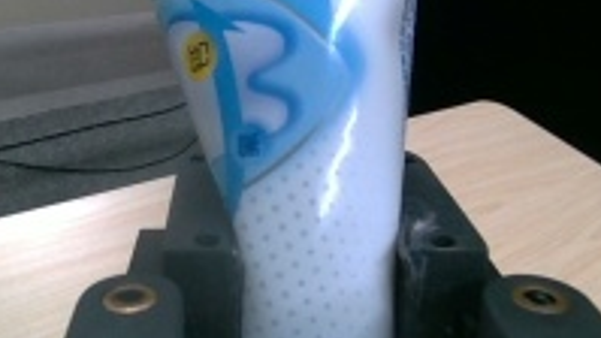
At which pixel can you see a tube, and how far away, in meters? (306, 167), 0.08 metres
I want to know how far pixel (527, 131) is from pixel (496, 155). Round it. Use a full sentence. The real-world distance between pixel (527, 131) and pixel (496, 155) is approximately 0.07 metres.
